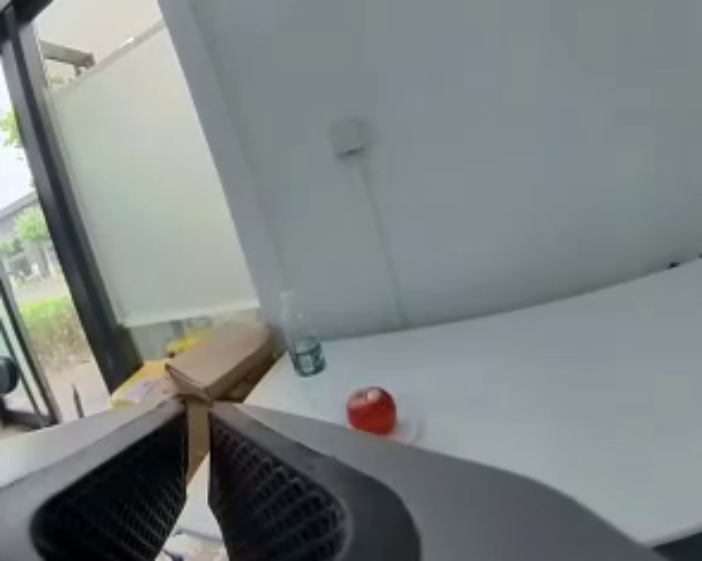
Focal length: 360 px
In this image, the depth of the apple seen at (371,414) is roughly 58 cm.
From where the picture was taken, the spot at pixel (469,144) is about 88 cm away.
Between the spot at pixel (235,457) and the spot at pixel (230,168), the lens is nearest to the spot at pixel (235,457).
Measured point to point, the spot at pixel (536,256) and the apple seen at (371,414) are 62 cm apart.
